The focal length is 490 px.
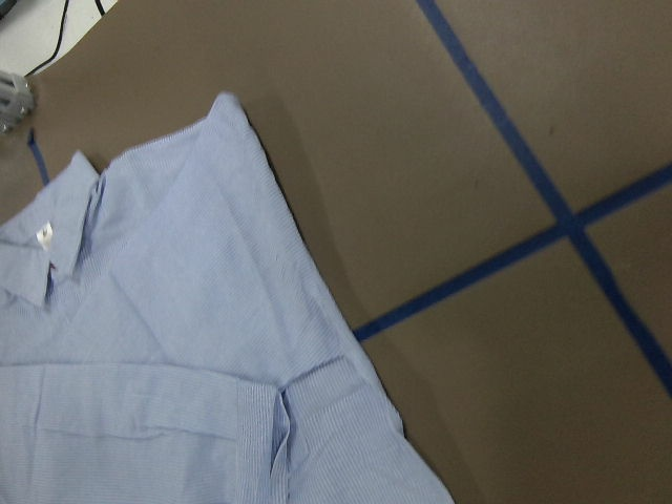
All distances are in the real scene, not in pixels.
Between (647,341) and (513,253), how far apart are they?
0.283ft

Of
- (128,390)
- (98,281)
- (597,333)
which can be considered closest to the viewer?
(597,333)

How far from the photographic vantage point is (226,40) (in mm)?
416

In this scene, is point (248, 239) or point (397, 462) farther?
point (248, 239)

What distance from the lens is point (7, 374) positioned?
0.51 meters

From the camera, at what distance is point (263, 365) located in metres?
0.37

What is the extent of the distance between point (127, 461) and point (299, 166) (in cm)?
29.2

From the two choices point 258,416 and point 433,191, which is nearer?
point 433,191

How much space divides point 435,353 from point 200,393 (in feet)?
0.64

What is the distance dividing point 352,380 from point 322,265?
8.6 centimetres

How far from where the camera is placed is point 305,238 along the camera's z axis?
368mm

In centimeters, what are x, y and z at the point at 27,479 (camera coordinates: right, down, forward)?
(-30.5, 22.6, 47.5)

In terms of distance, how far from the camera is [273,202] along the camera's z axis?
1.206 ft

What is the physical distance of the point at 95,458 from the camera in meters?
0.43

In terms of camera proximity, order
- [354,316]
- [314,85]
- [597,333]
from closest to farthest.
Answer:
[597,333], [354,316], [314,85]

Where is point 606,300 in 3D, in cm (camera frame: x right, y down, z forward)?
(15.5, 2.9, 28.0)

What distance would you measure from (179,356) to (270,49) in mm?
264

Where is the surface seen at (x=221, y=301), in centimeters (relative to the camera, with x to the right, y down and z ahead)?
(-9.4, 4.2, 39.2)

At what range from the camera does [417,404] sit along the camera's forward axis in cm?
32.2

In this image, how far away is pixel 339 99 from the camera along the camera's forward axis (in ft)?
1.20

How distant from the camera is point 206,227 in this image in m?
0.40

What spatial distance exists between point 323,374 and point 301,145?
6.84 inches

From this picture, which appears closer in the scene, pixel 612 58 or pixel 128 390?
pixel 612 58
